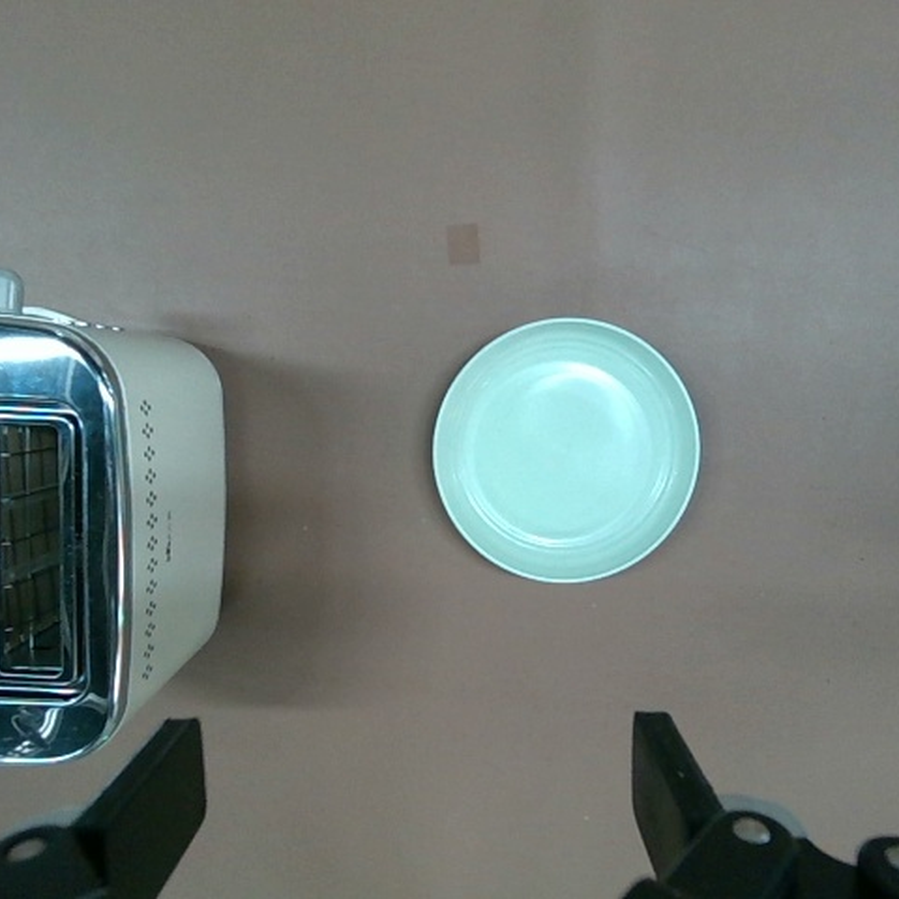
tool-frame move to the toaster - Left: 192 mm, up: 58 mm, forward: 221 mm.
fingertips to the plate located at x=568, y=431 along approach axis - 397 mm.
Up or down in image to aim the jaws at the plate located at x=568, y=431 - Up.
